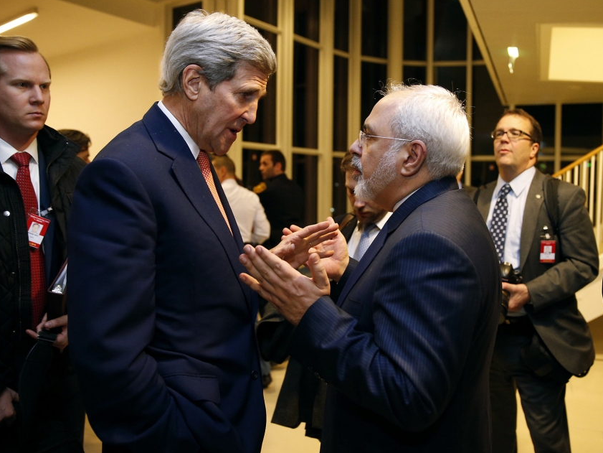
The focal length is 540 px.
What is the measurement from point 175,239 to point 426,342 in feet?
2.04

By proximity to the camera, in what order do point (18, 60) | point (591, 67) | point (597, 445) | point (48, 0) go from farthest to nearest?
point (591, 67), point (48, 0), point (597, 445), point (18, 60)

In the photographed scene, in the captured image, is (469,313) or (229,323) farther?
(229,323)

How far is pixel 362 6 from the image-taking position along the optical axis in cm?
1025

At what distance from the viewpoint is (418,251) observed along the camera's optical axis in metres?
1.15

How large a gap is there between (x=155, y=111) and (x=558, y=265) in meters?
2.09

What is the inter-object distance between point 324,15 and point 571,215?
747cm

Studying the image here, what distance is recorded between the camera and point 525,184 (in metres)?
2.94

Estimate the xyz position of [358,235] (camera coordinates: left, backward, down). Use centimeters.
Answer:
(-28, -263, 5)

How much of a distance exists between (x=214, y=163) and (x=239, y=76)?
3.29 metres

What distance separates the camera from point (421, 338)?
1112 mm

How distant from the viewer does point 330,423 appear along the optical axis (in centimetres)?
141

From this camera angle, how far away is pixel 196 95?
4.67ft

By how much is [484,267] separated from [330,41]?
8.59 metres

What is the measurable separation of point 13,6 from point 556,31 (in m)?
6.53

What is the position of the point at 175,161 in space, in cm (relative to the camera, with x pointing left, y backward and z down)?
(31, -137, -16)

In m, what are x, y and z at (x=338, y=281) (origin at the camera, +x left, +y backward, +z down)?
(-0.13, -1.86, 0.19)

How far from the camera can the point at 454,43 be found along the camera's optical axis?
10975mm

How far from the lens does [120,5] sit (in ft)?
17.0

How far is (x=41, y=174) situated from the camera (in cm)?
199

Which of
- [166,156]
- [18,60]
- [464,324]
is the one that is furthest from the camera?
[18,60]

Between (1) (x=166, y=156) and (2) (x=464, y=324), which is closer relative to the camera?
(2) (x=464, y=324)

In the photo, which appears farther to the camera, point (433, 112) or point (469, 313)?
point (433, 112)
